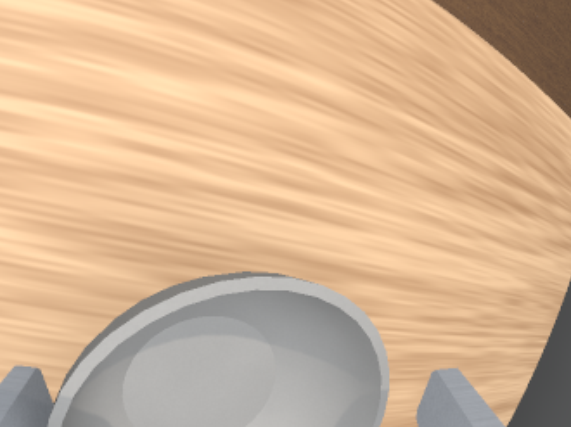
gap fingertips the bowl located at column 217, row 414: 39 mm
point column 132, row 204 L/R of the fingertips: left
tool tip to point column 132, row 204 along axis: 32 mm
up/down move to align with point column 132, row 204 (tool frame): up: 37 mm
